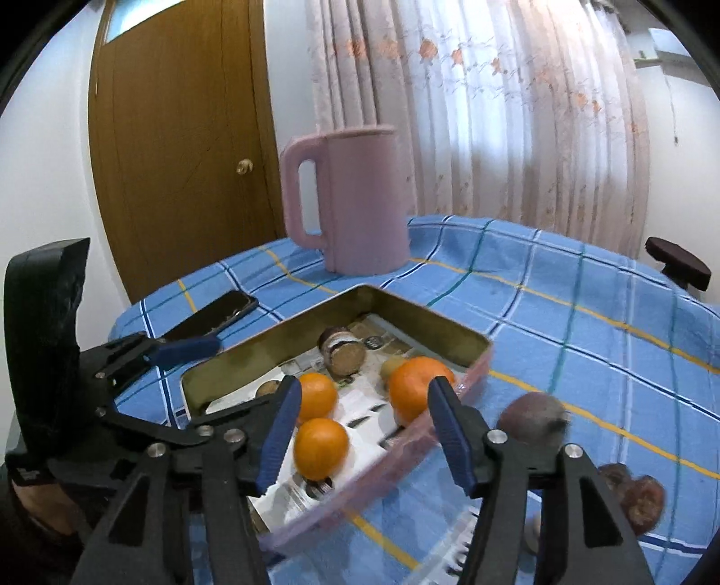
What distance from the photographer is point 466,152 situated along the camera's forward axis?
36.93 inches

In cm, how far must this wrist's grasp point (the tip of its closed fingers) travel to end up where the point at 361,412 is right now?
7.9

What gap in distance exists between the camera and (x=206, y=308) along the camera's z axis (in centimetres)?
35.1

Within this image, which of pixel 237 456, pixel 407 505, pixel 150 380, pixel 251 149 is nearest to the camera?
pixel 237 456

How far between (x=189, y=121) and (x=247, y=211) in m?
0.46

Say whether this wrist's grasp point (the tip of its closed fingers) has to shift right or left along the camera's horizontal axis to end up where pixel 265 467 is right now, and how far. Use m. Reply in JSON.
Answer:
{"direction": "left", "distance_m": 0.030}

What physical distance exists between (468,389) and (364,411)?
0.08 metres

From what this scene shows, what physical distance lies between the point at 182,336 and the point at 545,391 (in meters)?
0.40

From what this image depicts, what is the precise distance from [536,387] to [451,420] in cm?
15.3

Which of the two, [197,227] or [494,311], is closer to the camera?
[494,311]

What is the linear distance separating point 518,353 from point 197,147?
43.91 inches

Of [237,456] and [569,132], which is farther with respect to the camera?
[569,132]

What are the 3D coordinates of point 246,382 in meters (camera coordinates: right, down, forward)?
(-0.105, 0.065, 0.228)

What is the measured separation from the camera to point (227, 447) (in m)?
0.07

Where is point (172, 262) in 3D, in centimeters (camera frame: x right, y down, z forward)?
(-75.0, -18.8, 88.8)

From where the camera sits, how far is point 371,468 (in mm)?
115

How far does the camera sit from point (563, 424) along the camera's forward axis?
0.11 metres

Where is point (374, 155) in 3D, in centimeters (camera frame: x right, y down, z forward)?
(1.5, -20.2, 32.2)

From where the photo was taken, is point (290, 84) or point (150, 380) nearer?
point (150, 380)

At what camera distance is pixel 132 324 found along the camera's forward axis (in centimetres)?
30.8

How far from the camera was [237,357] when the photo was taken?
21.1 cm

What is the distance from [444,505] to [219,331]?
0.30 metres

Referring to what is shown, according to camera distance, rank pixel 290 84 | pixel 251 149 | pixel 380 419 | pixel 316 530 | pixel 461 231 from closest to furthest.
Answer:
pixel 316 530
pixel 380 419
pixel 461 231
pixel 290 84
pixel 251 149

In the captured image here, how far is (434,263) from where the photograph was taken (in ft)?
1.34

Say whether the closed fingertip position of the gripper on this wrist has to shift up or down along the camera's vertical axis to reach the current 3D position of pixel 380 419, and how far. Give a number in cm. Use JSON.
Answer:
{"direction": "down", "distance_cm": 4.3}

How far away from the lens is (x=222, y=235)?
3.113 feet

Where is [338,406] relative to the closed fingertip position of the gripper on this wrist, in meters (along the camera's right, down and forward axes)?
(-0.020, 0.038, 0.075)
